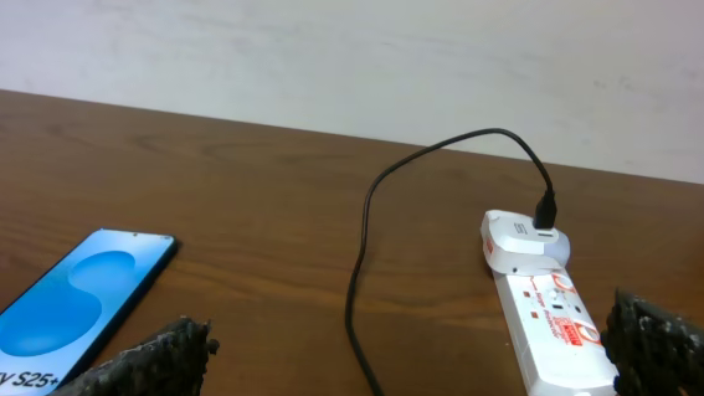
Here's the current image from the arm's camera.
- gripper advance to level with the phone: 13.7 cm
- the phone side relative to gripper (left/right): Left
